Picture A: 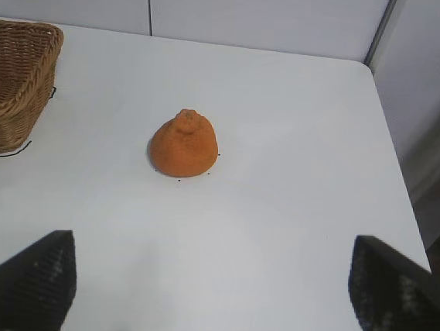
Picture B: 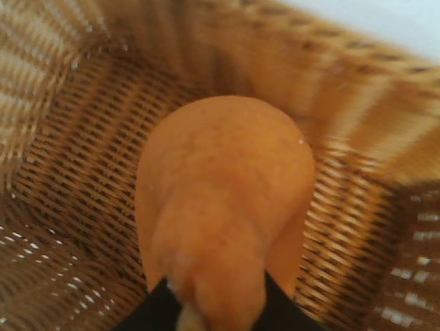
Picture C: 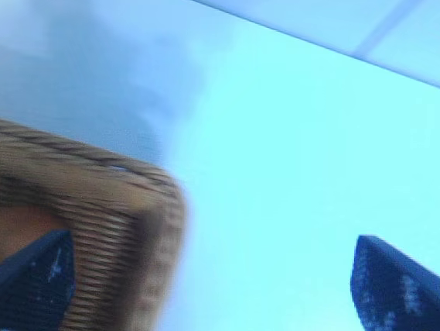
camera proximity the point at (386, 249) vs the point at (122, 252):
the point at (386, 249)
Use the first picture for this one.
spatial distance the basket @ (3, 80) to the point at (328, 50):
0.518 m
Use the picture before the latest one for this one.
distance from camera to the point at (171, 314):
0.076 m
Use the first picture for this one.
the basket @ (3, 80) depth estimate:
0.575 m
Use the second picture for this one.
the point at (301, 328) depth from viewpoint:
0.073 m
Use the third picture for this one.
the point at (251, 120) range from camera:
0.324 m
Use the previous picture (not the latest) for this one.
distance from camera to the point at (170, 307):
0.078 m
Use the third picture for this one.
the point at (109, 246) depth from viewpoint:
0.311 m
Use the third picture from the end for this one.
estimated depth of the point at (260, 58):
0.676 m
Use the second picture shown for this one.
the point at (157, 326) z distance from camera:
0.071 m
